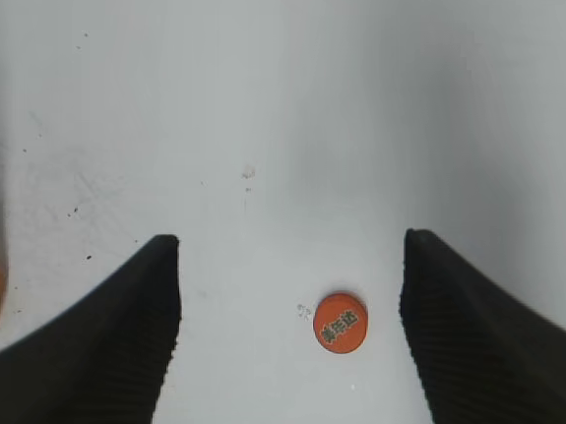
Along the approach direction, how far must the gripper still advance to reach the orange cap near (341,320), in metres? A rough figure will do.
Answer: Estimated 0.10 metres.
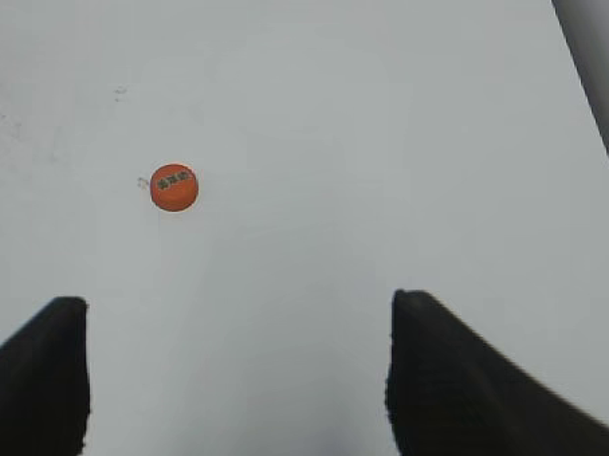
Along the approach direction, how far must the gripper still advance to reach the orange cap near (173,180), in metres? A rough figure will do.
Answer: Estimated 0.27 metres.
